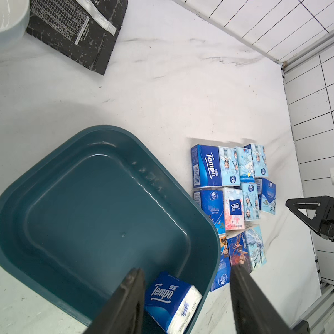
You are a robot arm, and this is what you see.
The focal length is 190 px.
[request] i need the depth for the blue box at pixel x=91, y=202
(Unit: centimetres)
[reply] Roughly 25.5 centimetres from the viewpoint.
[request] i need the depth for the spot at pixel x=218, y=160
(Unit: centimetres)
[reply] Around 35.1 centimetres.
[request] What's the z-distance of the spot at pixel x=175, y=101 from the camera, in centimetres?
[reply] The camera is 36.0 centimetres from the spot at pixel x=175, y=101.
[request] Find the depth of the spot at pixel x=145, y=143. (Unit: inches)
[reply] Roughly 12.3 inches from the viewpoint.
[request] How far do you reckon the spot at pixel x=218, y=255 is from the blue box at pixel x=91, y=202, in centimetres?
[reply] Around 19.0 centimetres, point to point.
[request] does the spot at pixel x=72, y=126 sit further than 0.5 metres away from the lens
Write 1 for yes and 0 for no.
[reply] 0
